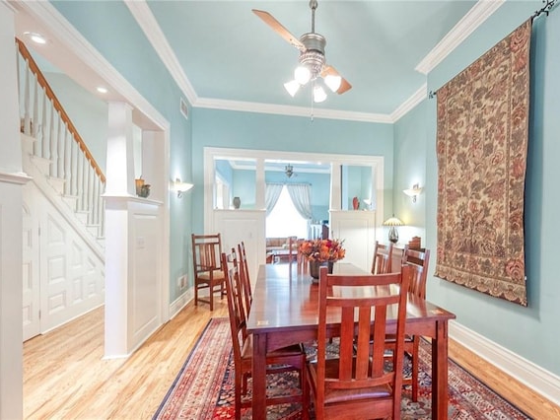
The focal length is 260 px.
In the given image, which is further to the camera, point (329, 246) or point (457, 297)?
point (457, 297)

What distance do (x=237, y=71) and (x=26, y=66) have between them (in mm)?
2421

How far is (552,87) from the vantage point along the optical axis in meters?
1.87

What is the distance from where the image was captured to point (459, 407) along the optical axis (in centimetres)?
174

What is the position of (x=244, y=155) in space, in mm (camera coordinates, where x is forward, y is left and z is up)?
(4369, 621, 931)

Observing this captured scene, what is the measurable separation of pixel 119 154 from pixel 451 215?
3.29 metres

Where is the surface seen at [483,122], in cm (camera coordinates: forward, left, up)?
(234, -181, 78)

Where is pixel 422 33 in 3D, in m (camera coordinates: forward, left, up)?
(2.68, -1.46, 1.81)

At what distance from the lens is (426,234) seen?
320 centimetres

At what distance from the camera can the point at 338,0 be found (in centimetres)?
221

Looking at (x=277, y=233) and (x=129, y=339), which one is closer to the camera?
(x=129, y=339)

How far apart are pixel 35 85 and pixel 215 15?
241 centimetres

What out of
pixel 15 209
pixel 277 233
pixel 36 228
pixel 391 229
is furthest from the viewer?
pixel 277 233

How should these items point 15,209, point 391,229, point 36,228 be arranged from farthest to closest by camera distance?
point 391,229 > point 36,228 > point 15,209

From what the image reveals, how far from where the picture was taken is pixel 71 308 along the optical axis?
3.10 m

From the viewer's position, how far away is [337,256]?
200cm

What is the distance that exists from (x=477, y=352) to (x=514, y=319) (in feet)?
1.76

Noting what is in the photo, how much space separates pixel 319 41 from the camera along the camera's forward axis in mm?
2011

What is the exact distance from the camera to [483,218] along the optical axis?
2309mm

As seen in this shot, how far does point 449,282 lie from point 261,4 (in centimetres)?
331

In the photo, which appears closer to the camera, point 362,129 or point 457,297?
point 457,297

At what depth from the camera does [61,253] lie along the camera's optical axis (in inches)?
120

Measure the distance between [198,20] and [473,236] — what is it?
3.31 metres
